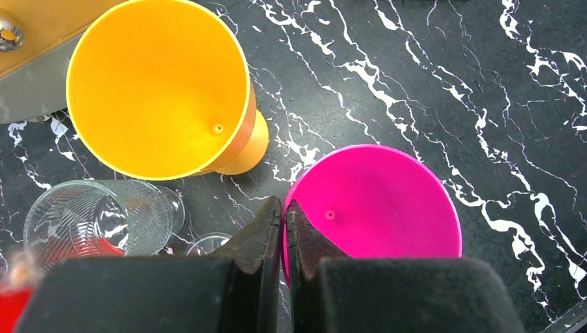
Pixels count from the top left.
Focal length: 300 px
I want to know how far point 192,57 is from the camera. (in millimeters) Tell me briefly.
171 millimeters.

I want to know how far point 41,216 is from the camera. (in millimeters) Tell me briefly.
185 millimeters.

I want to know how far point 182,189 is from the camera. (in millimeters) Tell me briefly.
295 millimeters.

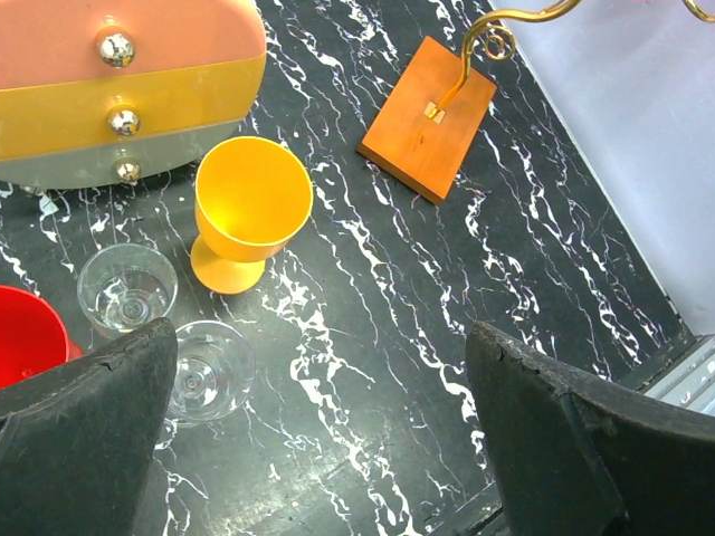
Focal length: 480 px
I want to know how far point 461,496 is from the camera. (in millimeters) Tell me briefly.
508 millimeters.

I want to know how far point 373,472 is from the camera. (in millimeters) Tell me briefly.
479 millimeters.

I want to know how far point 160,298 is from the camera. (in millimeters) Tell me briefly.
363 millimeters.

